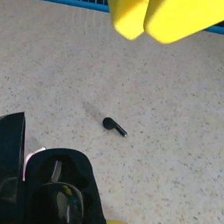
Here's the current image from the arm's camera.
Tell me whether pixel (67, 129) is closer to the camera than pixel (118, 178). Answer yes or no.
No
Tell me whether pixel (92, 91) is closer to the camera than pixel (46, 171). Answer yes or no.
No
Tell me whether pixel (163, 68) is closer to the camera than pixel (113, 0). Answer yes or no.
No
